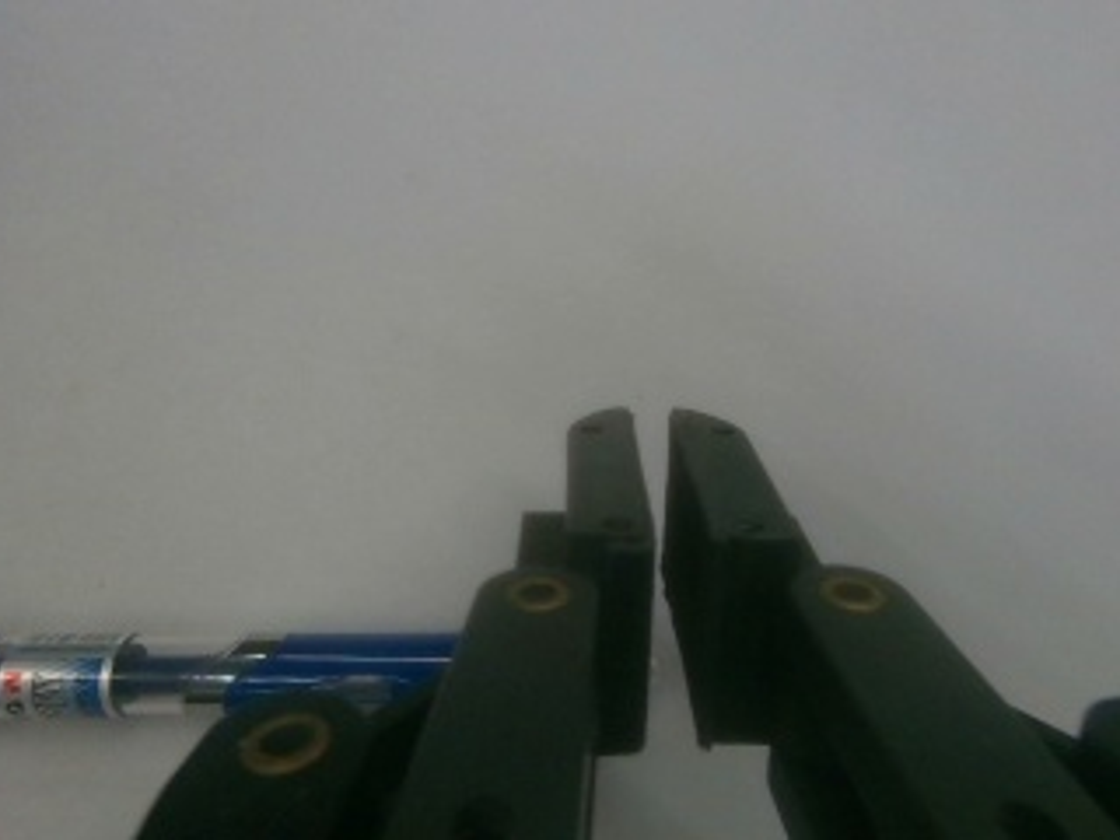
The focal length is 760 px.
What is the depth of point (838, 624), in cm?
6.4
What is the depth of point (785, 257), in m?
0.163
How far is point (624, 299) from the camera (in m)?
0.156
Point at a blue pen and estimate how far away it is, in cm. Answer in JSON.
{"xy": [47, 673], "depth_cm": 11.0}
